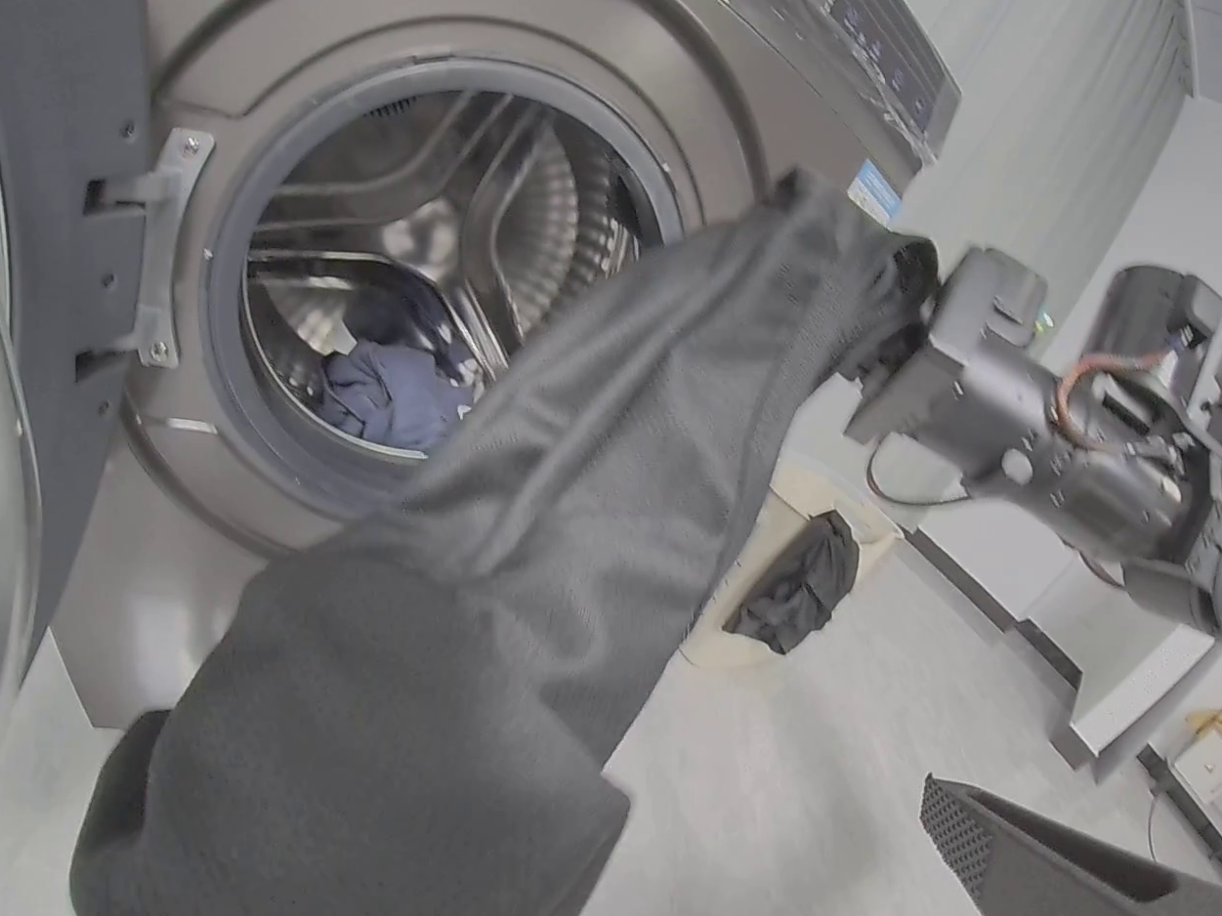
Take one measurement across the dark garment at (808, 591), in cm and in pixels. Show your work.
True size ≈ 11.1 cm
Edge pixels: (773, 564), (832, 610)
Size in the image = √((832 − 773)² + (610 − 564)²) = 75 px
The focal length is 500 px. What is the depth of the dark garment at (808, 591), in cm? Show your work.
Depth = focal length × true size / size in the image = 500 × 11.1 / 75 = 74.0 cm
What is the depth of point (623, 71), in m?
0.23
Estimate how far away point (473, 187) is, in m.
0.44
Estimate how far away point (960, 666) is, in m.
1.53
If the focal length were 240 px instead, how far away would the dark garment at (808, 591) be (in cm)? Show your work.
Depth = focal length × true size / size in the image = 240 × 11.1 / 75 = 35.5 cm
